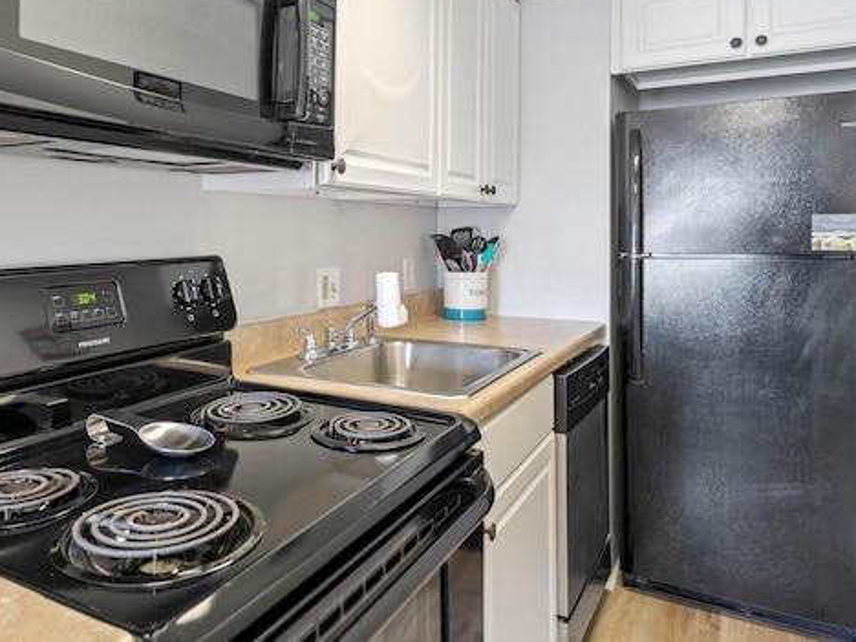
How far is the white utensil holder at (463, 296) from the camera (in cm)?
252.0
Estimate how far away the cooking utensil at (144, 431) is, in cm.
108.8
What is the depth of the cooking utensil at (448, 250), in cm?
259.2
